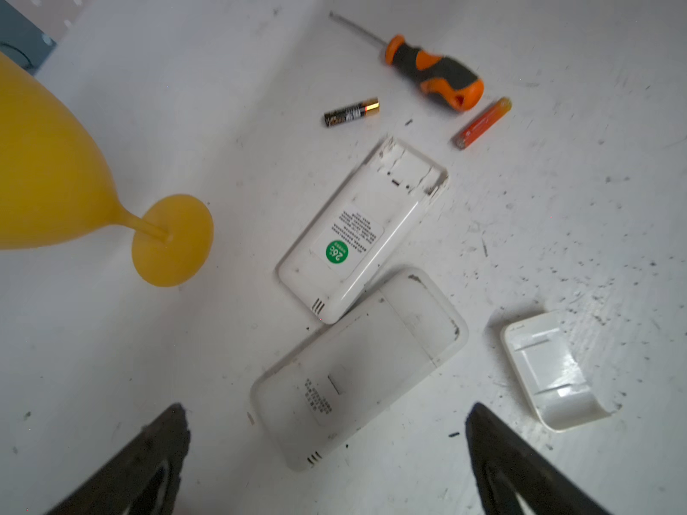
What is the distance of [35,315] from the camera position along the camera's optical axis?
235 millimetres

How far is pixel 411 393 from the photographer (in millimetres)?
185

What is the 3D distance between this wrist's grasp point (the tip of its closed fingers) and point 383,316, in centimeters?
9.3

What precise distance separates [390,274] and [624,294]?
133mm

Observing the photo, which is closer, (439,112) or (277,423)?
(277,423)

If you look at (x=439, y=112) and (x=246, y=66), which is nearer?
(x=439, y=112)

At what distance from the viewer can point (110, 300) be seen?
0.228 meters

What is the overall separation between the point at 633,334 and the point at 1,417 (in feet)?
1.481

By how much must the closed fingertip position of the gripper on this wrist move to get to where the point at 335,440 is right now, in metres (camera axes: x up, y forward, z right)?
(-0.050, 0.076, 0.002)

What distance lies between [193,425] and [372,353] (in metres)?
0.136

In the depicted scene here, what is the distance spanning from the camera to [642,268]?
7.20 inches

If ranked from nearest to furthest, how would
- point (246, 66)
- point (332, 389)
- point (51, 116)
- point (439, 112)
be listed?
point (51, 116), point (332, 389), point (439, 112), point (246, 66)

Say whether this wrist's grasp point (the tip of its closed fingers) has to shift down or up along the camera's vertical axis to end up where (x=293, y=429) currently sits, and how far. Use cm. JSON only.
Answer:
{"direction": "down", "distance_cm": 4.9}

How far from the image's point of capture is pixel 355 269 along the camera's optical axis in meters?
0.189

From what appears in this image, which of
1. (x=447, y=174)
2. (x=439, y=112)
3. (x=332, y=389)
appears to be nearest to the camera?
(x=332, y=389)

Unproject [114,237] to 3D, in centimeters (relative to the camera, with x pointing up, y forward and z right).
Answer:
(1.6, 24.0, -20.2)

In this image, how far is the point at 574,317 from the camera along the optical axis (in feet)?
0.597

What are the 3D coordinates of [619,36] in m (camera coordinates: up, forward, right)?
(0.146, 0.216, 0.195)

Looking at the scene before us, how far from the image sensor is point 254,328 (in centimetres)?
20.7

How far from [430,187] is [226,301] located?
0.168m

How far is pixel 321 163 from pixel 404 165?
6.4 cm

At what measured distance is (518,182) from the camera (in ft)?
0.668

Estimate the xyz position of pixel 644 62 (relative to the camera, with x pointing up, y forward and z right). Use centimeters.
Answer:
(12.4, 20.9, 20.4)

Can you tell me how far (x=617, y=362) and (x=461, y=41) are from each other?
0.230 meters

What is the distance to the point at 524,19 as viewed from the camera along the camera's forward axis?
0.229 m

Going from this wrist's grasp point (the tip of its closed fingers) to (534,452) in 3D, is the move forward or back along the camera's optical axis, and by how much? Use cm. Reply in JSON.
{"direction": "back", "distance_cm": 1.9}

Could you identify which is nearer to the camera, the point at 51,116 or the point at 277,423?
the point at 51,116
